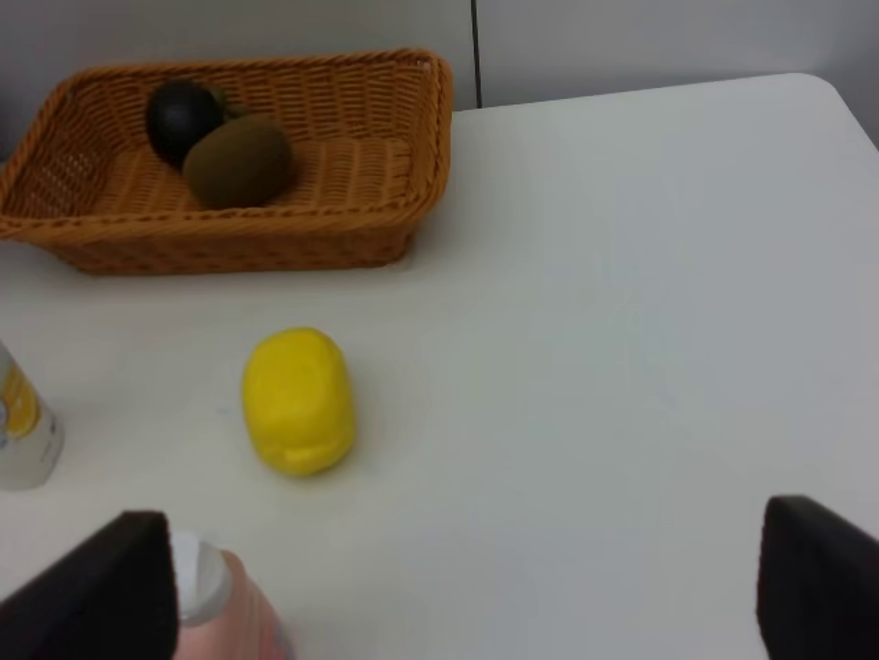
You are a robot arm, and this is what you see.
1. With 510 millimetres more along my pointing direction, would I still be short of the yellow lemon seen at column 297, row 402?
[a] Yes [b] No
b
2. how far forward along the gripper's axis is the bottle seen at column 230, row 622 relative to the finger tips
[a] 298 millimetres [b] 143 millimetres [c] 69 millimetres [d] 618 millimetres
b
3. Need the vertical delta between the gripper's pointing axis and the bottle seen at column 230, row 622 in end-effector coordinates.
[a] up by 140 millimetres [b] down by 140 millimetres
b
4. Which way is the bottle seen at column 230, row 622 from the fingertips, left or right, and how far?
[a] right by 75 millimetres [b] left by 75 millimetres
b
